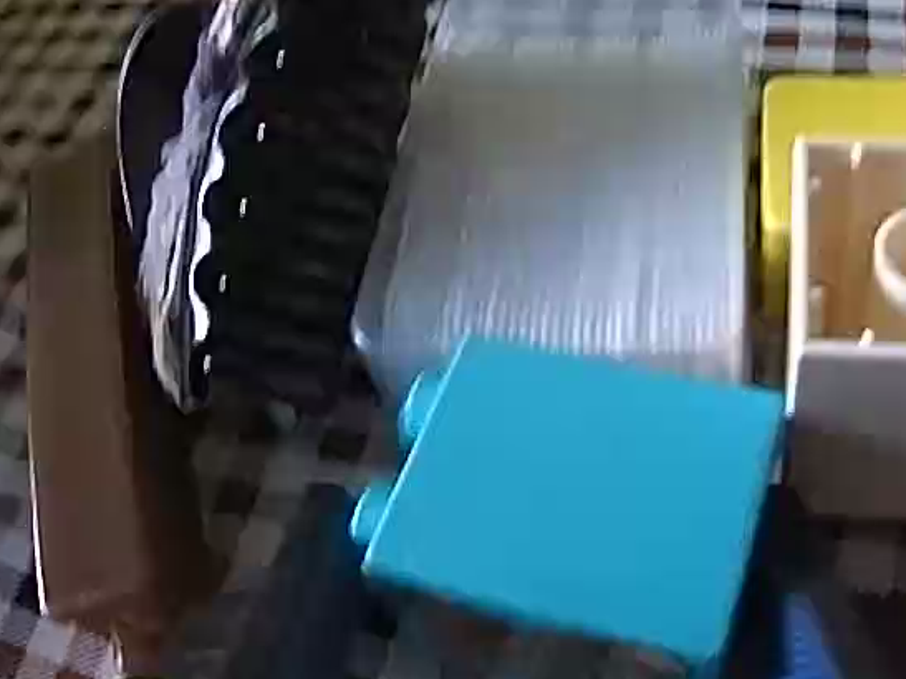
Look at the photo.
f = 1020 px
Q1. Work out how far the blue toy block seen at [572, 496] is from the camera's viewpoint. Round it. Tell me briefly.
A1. Maybe 4 inches.

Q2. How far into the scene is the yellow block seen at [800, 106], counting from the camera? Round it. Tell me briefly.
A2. Maybe 6 inches.

